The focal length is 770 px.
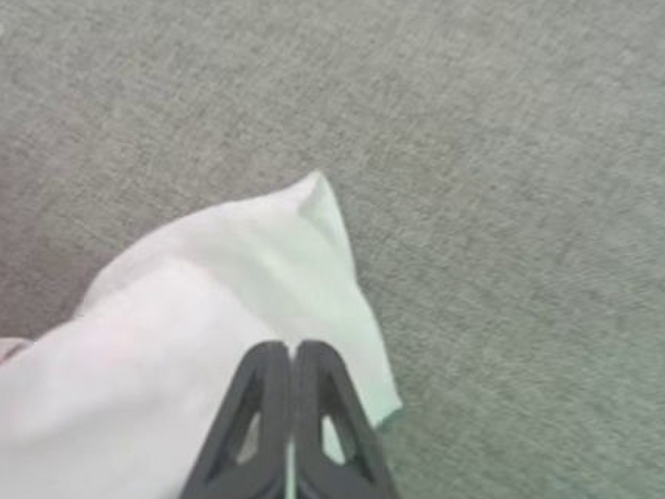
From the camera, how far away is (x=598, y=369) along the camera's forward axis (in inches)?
5.44

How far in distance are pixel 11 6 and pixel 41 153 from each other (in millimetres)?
44

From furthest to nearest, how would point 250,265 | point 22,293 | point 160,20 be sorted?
point 160,20, point 22,293, point 250,265

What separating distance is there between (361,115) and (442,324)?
0.048 meters

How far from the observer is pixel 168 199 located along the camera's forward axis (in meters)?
0.155

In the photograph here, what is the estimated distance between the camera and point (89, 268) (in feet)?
0.491

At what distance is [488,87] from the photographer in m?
0.163

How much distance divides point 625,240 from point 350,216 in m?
0.051

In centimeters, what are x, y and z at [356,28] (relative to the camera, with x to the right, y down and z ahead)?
(0.6, -4.9, 17.1)

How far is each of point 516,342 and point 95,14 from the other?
0.390 ft

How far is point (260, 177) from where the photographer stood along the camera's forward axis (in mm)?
157

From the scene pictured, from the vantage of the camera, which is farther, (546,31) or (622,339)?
(546,31)

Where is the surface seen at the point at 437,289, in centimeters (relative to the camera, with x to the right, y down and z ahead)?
(1.9, 0.8, 14.5)

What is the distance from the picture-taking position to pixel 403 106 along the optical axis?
0.162m

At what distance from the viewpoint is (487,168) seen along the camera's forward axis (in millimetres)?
155

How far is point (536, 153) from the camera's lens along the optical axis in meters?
0.156

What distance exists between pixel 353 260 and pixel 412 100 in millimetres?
39

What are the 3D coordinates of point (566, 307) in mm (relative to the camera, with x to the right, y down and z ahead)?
(42, 10, 143)

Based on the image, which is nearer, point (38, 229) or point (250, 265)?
point (250, 265)

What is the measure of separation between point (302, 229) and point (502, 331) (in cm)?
4.0

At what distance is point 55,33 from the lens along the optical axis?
0.175m

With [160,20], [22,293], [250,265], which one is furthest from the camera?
[160,20]
